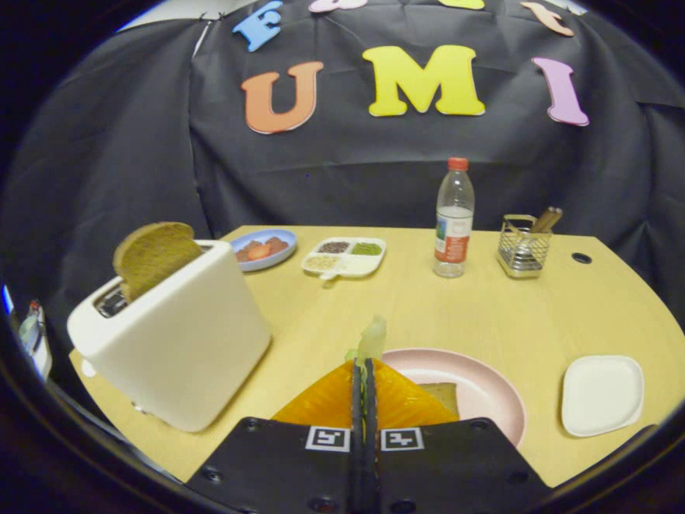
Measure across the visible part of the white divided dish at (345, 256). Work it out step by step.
Real span ≈ 16.8 cm
Edge pixels: (303, 258), (382, 258)
Apparent span = 382 - 303 = 79 px
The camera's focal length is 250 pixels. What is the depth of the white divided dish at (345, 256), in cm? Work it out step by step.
Depth = focal length · real span / apparent span = 250 · 16.8 / 79 = 53.2 cm
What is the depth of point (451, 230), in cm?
40.5
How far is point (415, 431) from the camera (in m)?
0.061
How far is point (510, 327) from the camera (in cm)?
30.0
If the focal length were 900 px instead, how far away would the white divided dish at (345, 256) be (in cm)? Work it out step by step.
Depth = focal length · real span / apparent span = 900 · 16.8 / 79 = 191.4 cm
